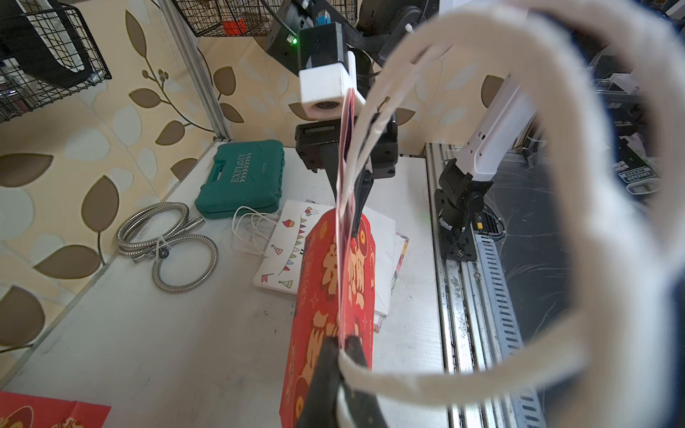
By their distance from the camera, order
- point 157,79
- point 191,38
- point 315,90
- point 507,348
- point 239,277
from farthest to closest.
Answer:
point 191,38, point 157,79, point 239,277, point 507,348, point 315,90

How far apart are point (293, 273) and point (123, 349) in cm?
30.9

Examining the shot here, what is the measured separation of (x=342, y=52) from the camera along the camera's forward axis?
16.4 cm

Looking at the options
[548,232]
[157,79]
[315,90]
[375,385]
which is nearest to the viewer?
[375,385]

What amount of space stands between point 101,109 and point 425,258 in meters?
0.753

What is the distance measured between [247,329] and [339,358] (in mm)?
415

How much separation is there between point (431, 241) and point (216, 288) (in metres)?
0.461

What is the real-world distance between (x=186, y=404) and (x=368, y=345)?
38.4 cm

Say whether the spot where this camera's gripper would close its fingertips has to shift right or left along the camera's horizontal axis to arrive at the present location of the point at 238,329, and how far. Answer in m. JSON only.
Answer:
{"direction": "left", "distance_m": 0.185}

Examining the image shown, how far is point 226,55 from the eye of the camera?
2.311 feet

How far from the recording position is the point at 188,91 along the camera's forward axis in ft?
2.372

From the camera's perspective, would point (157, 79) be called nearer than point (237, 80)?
Yes

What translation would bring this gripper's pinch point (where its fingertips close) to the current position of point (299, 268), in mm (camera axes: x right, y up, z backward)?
(-84, -52, -383)

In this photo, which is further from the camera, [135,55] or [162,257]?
[135,55]

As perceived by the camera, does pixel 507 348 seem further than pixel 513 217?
No

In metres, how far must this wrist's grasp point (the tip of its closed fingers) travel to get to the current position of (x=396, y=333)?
0.365

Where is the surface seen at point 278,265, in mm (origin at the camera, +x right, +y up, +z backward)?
(-128, -98, -485)

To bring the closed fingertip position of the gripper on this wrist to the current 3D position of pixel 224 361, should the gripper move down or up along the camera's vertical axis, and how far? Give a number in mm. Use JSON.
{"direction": "down", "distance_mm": 180}

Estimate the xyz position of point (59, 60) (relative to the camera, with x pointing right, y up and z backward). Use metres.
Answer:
(-0.383, 0.196, -0.325)

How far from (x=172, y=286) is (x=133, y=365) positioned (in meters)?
0.131

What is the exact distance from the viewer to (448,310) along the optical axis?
440 millimetres

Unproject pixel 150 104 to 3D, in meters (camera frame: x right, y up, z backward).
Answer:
(-0.490, 0.262, -0.611)

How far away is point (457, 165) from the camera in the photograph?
1.501ft

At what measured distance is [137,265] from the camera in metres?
0.517

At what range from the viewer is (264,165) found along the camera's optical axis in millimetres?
635

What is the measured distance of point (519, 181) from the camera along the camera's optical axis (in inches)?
25.24

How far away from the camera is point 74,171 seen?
47.5cm
